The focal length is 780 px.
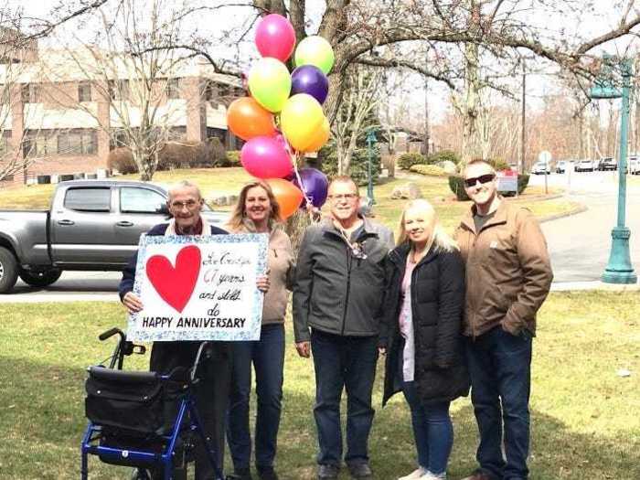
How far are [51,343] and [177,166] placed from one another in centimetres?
4008

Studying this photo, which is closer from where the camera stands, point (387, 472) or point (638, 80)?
point (387, 472)

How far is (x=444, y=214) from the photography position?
28.5 metres

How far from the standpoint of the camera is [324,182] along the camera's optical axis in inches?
295

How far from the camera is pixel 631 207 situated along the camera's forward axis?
31.9 m

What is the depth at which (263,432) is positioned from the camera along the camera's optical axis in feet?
15.6

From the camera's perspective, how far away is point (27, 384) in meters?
7.22

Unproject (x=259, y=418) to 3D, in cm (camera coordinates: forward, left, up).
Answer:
(477, 37, -109)

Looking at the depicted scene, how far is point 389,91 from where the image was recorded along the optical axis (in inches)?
581

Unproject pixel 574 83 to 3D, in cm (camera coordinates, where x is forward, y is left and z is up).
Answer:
(955, -312, 192)

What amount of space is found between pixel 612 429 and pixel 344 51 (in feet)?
18.7

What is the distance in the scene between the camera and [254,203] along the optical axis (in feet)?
14.9

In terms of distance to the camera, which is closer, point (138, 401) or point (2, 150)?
point (138, 401)

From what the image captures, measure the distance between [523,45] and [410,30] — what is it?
4.22ft

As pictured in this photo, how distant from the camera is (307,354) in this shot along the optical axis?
15.5ft

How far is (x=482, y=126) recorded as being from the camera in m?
48.6

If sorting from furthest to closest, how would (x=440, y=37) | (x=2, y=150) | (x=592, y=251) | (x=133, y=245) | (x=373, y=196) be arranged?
1. (x=373, y=196)
2. (x=2, y=150)
3. (x=592, y=251)
4. (x=133, y=245)
5. (x=440, y=37)

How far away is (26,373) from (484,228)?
16.9 ft

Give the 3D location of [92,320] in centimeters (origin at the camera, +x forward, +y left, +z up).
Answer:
(1024, 299, -106)

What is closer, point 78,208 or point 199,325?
point 199,325

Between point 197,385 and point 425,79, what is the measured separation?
7.70 m

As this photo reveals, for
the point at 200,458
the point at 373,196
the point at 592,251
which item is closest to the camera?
the point at 200,458

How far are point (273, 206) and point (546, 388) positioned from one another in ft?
12.1
